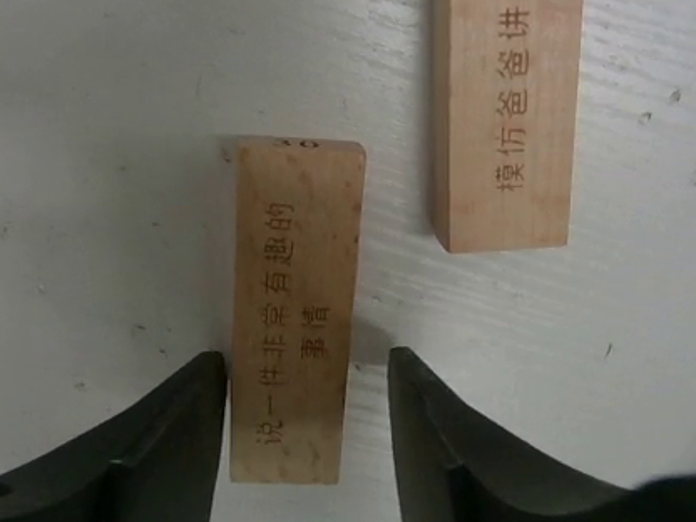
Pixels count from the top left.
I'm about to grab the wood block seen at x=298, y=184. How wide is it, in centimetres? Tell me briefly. In reality, the wood block seen at x=298, y=184 is 2.4 centimetres wide.
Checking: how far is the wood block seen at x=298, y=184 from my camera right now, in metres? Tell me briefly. The range from the camera to the wood block seen at x=298, y=184 is 0.126 metres.
